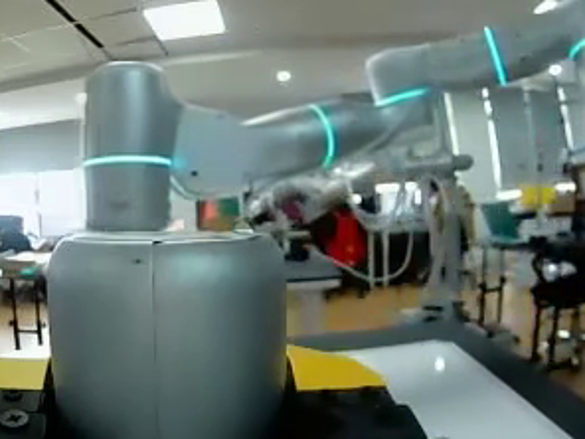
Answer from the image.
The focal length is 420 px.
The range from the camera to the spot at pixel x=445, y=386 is 2 feet.
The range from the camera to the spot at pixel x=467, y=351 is 2 feet.
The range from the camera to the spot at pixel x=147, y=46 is 11 feet.
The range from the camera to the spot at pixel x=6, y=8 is 7 feet.
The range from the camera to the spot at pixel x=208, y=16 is 10 feet.
